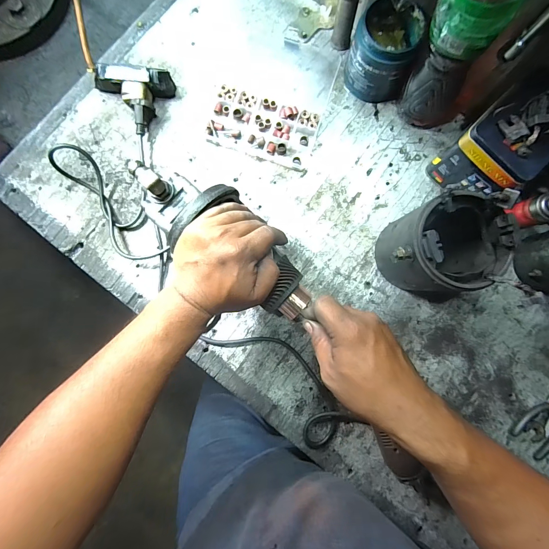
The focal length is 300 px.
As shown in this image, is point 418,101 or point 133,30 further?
point 133,30

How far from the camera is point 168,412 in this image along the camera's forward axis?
4.574 ft

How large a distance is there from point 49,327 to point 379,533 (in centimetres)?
142.5

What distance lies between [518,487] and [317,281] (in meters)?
0.302

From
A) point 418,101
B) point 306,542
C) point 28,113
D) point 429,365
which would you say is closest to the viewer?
point 306,542

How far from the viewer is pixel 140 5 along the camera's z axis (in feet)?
1.772

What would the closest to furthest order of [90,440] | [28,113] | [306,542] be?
[90,440] → [306,542] → [28,113]

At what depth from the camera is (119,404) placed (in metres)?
0.272

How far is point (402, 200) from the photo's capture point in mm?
468

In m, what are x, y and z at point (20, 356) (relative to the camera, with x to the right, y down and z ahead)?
(-0.989, 0.313, 1.240)

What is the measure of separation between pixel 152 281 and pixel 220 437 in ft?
1.148

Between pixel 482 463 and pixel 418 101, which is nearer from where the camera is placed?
pixel 482 463

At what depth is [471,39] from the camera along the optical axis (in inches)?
11.83

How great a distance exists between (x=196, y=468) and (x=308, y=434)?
25.0cm

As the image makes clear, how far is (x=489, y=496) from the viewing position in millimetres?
253

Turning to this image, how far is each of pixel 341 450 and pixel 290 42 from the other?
2.113 feet

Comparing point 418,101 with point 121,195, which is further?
point 121,195

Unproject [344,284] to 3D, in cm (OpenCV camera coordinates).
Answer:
(11.0, 1.4, 46.5)

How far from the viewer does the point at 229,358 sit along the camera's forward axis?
463 millimetres

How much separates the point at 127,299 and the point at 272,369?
0.245 metres

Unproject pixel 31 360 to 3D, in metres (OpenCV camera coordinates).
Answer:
(-0.959, 0.333, 1.256)

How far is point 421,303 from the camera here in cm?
46.2

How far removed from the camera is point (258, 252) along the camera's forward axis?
0.309 meters
